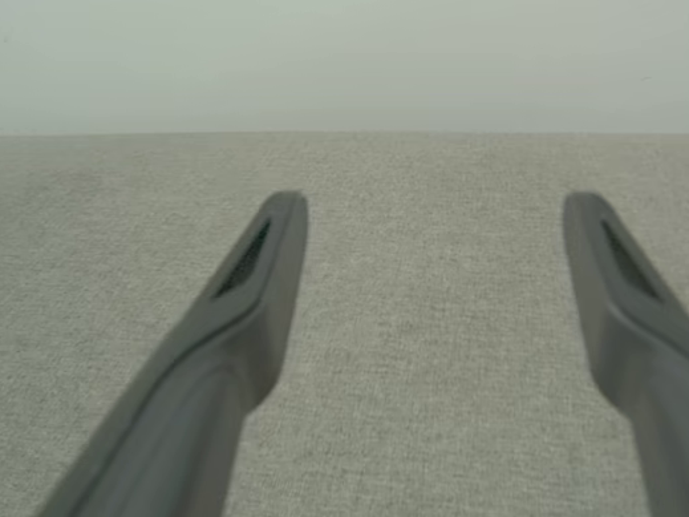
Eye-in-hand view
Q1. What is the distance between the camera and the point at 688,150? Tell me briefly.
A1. It's roughly 43.0 cm from the lens.

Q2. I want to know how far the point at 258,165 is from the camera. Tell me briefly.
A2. Around 48.7 cm.

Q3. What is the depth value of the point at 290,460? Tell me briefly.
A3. It's about 27.1 cm away.

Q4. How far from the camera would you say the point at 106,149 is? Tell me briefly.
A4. Approximately 55.5 cm.

